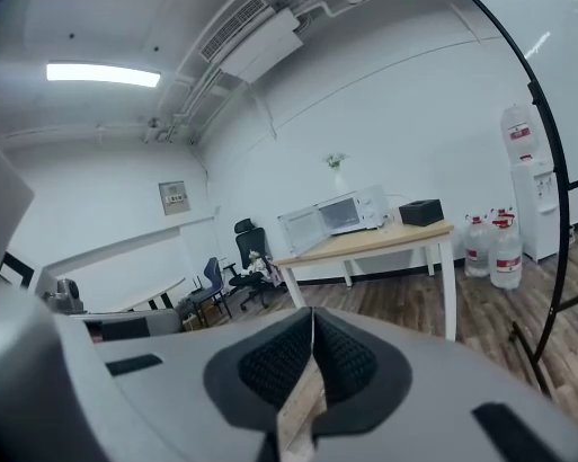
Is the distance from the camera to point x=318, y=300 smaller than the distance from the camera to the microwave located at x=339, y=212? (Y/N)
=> N
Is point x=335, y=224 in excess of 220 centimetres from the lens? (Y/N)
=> N
